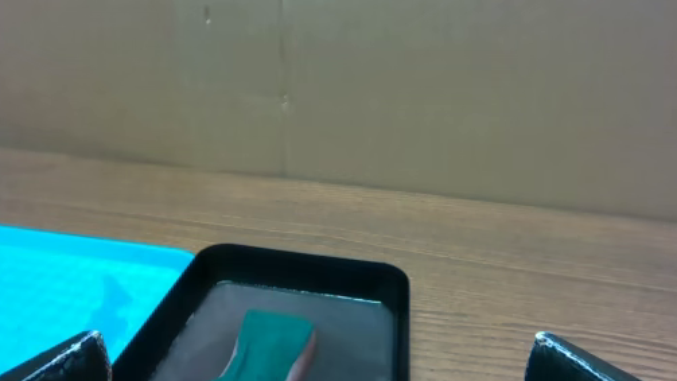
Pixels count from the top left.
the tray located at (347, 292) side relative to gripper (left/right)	right
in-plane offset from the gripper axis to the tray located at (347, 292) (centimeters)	2.8 to the right; 17.3 down
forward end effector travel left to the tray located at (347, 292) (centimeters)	25.1
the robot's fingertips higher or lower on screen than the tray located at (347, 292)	lower
